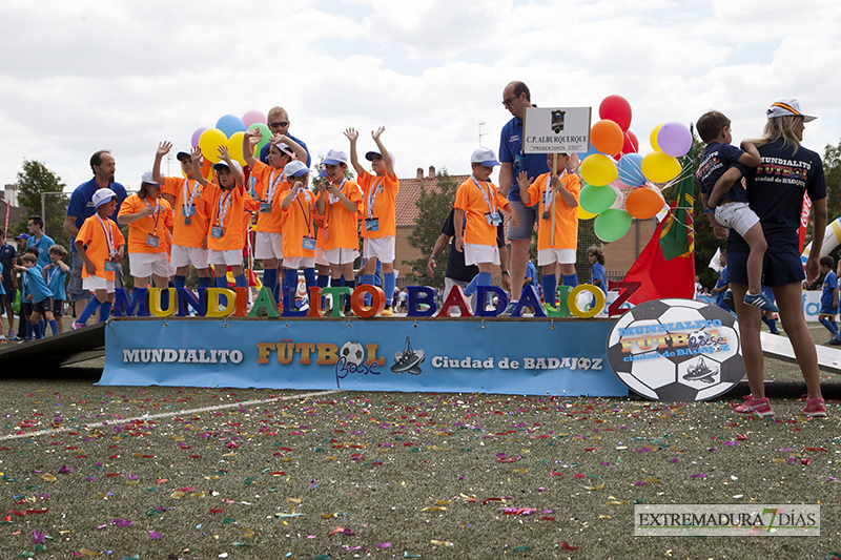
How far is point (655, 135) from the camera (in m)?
7.703
